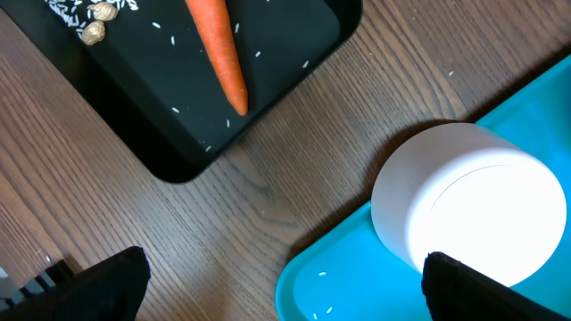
Operator: Does reaching the black tray located at (x=139, y=76) mean moving the hand left or right?
Robot: left
Operator: What left-right shift would put the TCP in line with the carrot? Give it in mm.
Robot: 55 left
Operator: Quick one: fingertip distance to the teal tray located at (x=345, y=279)? Give it in mm. Just the number.
Robot: 172
Operator: camera image wise should i go up or down to be aiming at the carrot
Robot: up
